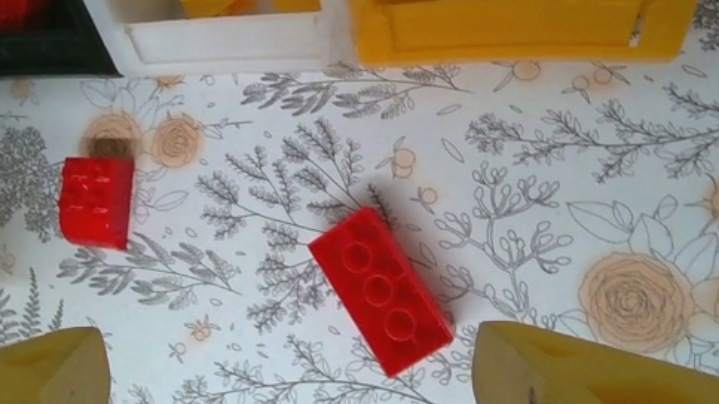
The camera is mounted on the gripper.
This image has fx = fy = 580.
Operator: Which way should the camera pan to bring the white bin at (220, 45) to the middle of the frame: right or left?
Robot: left
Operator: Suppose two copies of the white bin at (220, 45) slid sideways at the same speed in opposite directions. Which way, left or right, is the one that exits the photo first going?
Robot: left
